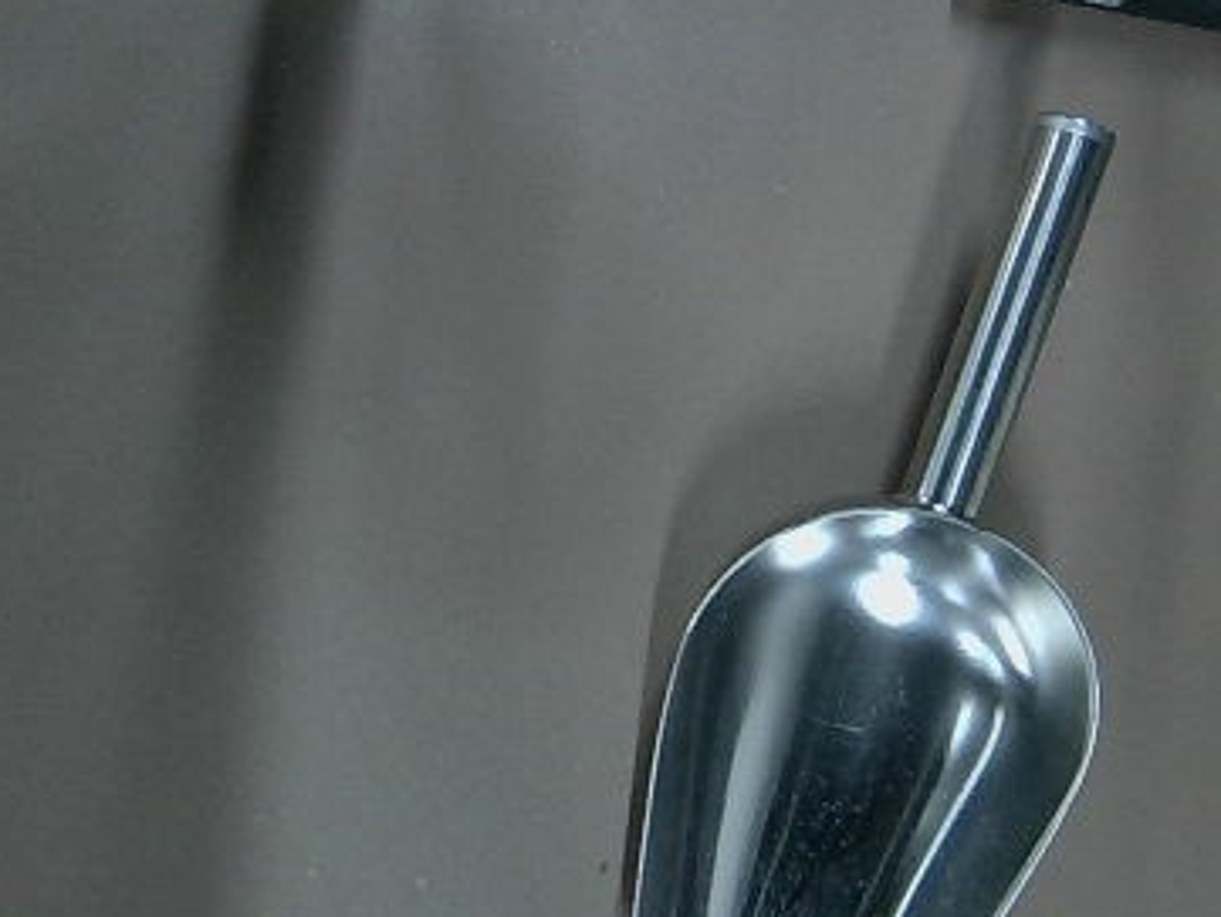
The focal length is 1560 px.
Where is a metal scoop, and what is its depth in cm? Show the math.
Location: (870, 752)
Edges: (789, 531), (1097, 686)
Span in the image = √((1097 − 789)² + (686 − 531)²) = 345 px
Actual span ≈ 7.8 cm
Depth = focal length × actual span ÷ span in the image = 1560 × 7.8 ÷ 345 = 35.3 cm
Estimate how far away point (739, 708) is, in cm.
36.6
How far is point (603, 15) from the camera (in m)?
0.405
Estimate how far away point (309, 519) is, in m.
0.393
